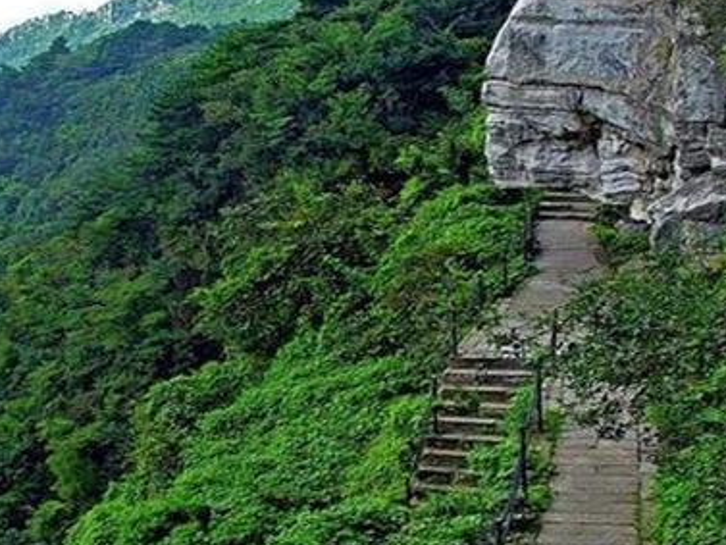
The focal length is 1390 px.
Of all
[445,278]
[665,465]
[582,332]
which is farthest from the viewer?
[445,278]

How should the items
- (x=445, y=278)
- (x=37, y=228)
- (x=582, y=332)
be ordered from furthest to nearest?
1. (x=37, y=228)
2. (x=445, y=278)
3. (x=582, y=332)

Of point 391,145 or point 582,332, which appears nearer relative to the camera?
point 582,332

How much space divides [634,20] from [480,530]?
4344 millimetres

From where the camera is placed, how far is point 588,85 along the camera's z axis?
11.6 metres

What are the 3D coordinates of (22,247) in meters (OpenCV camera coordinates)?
(-9.81, -0.72, 39.62)

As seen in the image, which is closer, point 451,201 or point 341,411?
point 341,411

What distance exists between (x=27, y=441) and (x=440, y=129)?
28.7 ft

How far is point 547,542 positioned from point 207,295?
406 inches

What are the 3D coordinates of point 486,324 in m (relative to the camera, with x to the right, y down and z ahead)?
(1.21, 0.51, 13.81)

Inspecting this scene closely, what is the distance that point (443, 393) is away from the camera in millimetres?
13434

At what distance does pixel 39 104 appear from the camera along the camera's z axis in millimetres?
69947

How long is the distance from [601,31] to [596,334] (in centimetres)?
329

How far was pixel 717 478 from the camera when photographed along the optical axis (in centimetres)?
694

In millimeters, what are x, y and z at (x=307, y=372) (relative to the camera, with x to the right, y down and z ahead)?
(-652, 1168, 16241)

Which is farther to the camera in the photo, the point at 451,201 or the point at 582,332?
the point at 451,201

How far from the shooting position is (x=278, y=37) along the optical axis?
30.9 meters

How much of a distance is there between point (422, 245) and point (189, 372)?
197 inches

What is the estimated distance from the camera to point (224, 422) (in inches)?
628

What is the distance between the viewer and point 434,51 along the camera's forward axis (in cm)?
2499

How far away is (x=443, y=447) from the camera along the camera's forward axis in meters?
12.4

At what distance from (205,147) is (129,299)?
506cm

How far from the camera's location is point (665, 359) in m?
8.39
